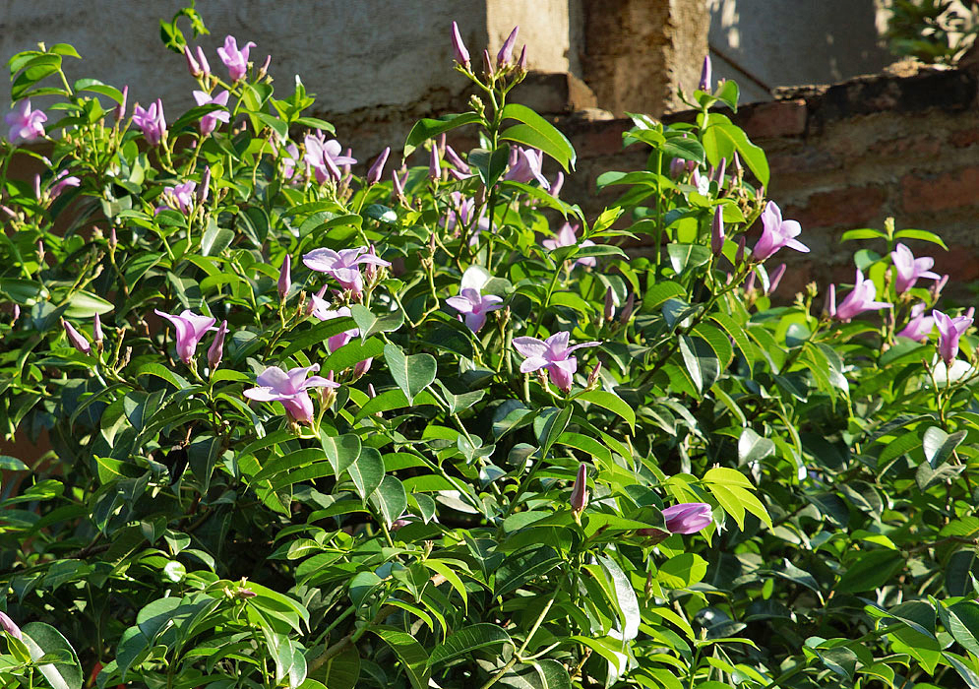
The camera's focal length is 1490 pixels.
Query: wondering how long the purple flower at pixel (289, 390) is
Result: Roughly 2.4 in.
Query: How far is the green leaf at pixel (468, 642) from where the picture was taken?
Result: I'd say 39.4 in.
